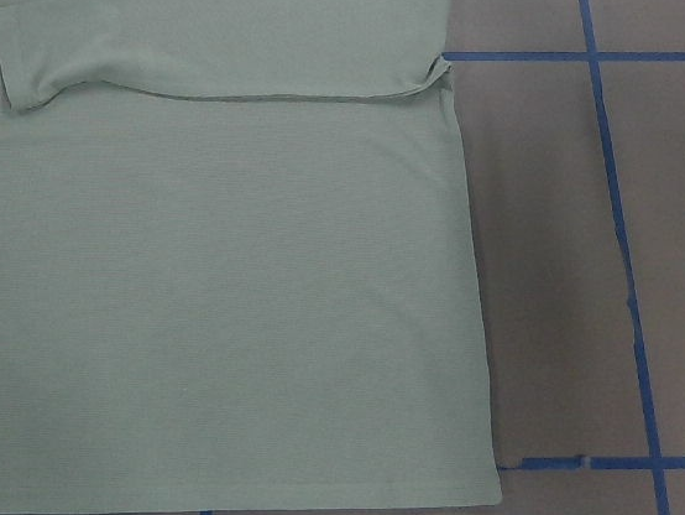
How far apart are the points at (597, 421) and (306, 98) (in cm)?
40.3
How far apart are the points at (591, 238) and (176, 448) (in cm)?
43.8
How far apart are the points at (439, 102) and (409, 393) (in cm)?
29.0
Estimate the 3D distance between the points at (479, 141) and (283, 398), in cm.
31.9
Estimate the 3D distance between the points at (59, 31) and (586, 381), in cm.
61.4
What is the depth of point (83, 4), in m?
0.911
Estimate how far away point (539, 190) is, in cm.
85.3
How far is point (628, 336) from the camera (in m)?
0.797
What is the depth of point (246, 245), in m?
0.825
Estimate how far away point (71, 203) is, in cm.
84.0
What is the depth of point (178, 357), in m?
0.787
